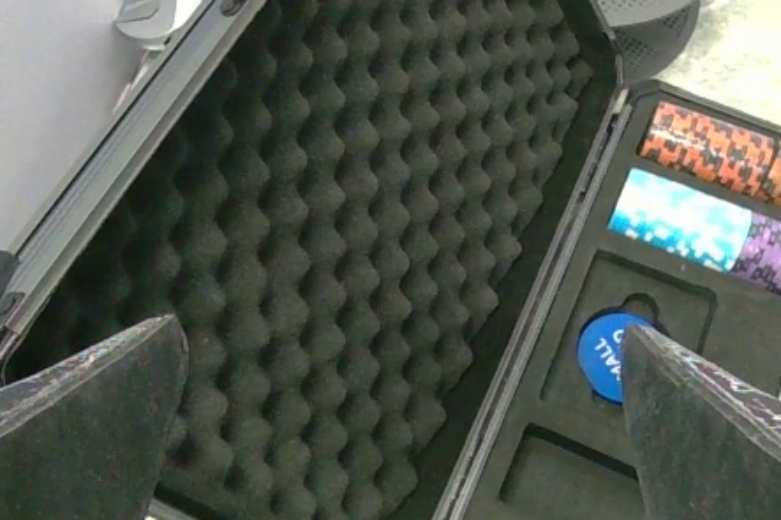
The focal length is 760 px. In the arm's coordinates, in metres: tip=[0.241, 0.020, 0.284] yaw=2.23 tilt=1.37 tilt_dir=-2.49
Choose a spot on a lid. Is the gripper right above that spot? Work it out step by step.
Lid: pixel (325, 217)
Going straight down, the gripper lands at: (394, 514)
Error right in the image ≈ -0.033 m
Error up in the image ≈ 0.104 m
Image right, in the arm's axes = (cos(yaw), sin(yaw)) = (cos(2.23), sin(2.23)) = (-0.612, 0.790)
Image up, in the arm's axes = (-sin(yaw), cos(yaw)) = (-0.790, -0.612)
Move = error right × image right + error up × image up = -0.033 × (-0.612, 0.790) + 0.104 × (-0.790, -0.612) = (-0.062, -0.090) m
Goal = tip + move = (0.241, 0.020) + (-0.062, -0.090) = (0.179, -0.070) m
Distance to move = √((-0.062)² + (-0.090)²) = 0.109 m
Lined up (within 0.02 m)? 0.109 ≥ 0.02, so no
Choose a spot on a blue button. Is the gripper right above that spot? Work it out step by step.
Blue button: pixel (600, 341)
Going straight down, the gripper lands at: (394, 514)
Error right in the image ≈ 0.105 m
Error up in the image ≈ 0.092 m
Image right, in the arm's axes = (cos(yaw), sin(yaw)) = (cos(2.23), sin(2.23)) = (-0.612, 0.790)
Image up, in the arm's axes = (-sin(yaw), cos(yaw)) = (-0.790, -0.612)
Move = error right × image right + error up × image up = 0.105 × (-0.612, 0.790) + 0.092 × (-0.790, -0.612) = (-0.137, 0.027) m
Goal = tip + move = (0.241, 0.020) + (-0.137, 0.027) = (0.104, 0.047) m
Distance to move = √((-0.137)² + 0.027²) = 0.140 m
Lined up (within 0.02 m)? 0.140 ≥ 0.02, so no
